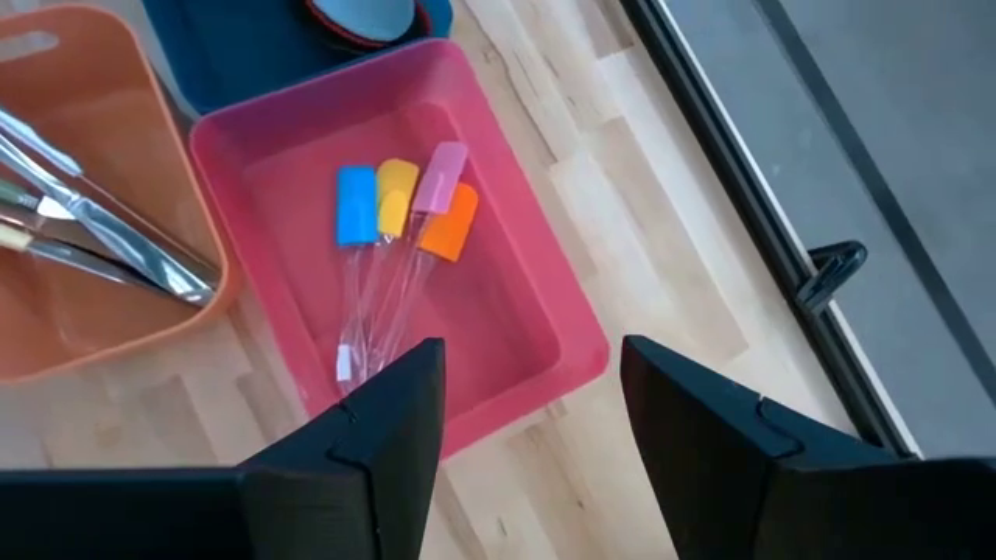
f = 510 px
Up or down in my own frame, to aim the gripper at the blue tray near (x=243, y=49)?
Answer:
up
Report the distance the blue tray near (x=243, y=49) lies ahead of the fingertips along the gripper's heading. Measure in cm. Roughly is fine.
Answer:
33 centimetres
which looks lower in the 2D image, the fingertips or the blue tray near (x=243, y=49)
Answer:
the fingertips
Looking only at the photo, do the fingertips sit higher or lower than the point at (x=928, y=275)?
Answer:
lower
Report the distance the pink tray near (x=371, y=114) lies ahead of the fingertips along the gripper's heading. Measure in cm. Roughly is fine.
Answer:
31 centimetres
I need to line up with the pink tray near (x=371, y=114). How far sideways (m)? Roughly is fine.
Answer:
0.11 metres left
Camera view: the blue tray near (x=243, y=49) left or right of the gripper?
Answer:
left
